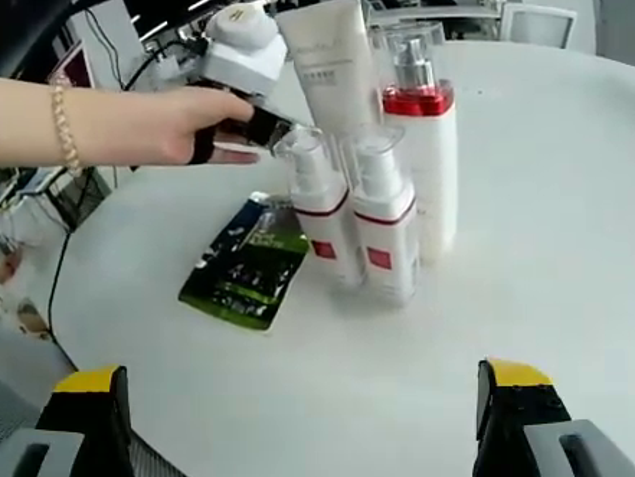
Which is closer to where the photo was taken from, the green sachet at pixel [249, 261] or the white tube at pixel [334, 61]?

The white tube is closer to the camera.

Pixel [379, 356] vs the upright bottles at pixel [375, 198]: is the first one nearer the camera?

no

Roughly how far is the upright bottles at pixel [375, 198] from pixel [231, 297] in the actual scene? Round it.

Approximately 16 cm.

